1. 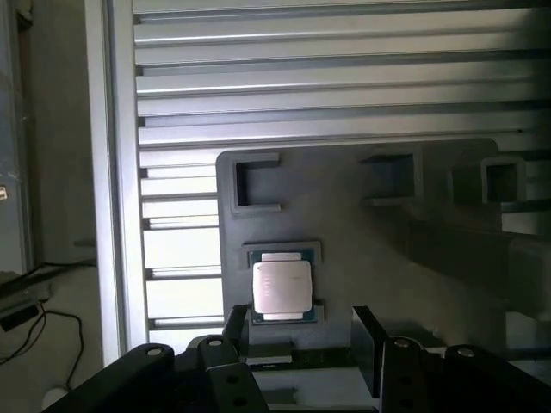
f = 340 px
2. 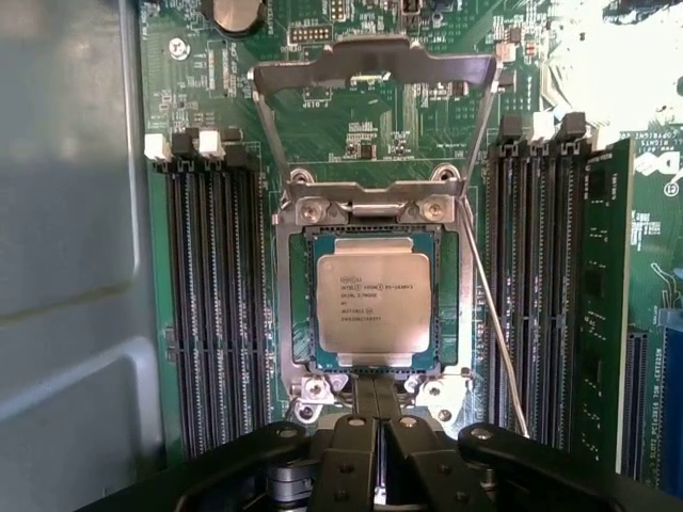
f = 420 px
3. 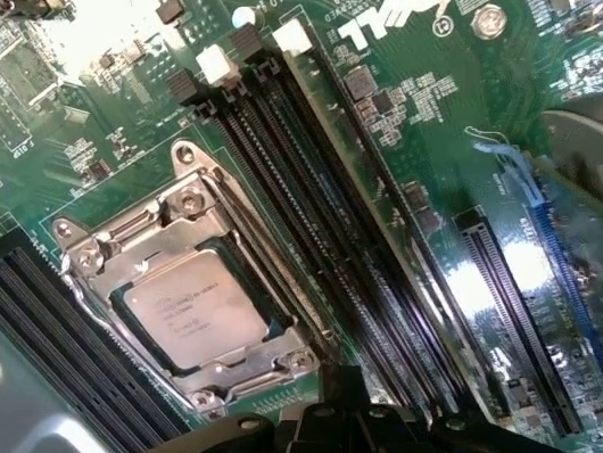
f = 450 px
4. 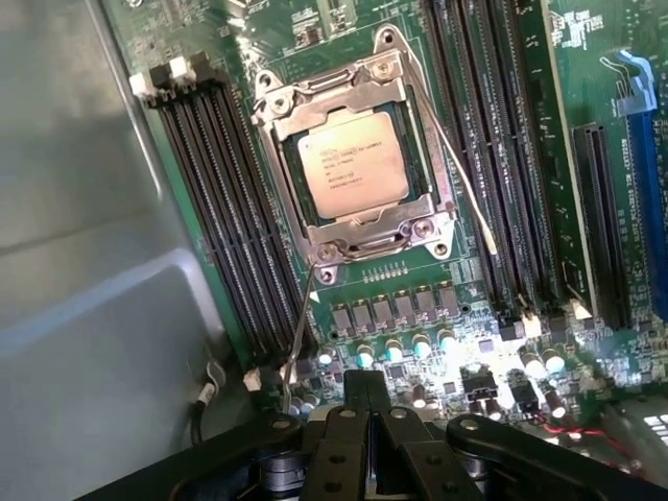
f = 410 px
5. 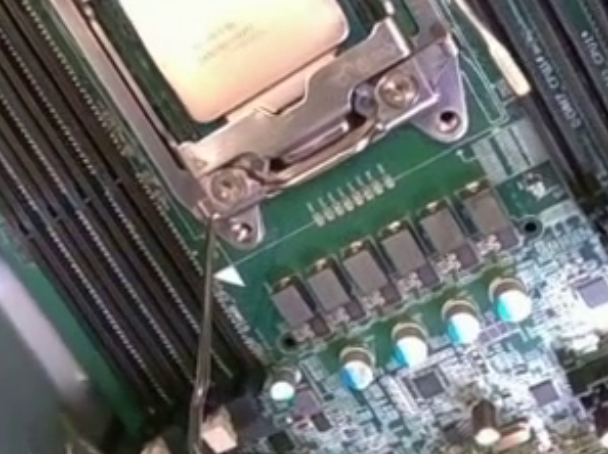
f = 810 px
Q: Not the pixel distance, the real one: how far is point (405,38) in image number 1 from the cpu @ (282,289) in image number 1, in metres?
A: 0.210 m
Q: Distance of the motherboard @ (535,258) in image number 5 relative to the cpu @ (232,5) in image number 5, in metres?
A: 0.094 m
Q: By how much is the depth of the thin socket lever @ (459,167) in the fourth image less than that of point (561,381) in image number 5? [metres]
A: 0.034 m
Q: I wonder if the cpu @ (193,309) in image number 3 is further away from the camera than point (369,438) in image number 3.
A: yes
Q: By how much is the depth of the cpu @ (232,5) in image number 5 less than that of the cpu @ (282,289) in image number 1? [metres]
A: 0.056 m
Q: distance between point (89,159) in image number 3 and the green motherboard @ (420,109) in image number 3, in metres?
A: 0.107 m
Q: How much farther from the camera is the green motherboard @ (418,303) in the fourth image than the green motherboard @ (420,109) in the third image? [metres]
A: 0.072 m
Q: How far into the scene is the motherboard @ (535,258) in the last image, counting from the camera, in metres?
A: 0.201 m
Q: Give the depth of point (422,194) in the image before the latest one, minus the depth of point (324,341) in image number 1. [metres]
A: -0.070 m
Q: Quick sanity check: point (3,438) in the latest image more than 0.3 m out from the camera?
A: no
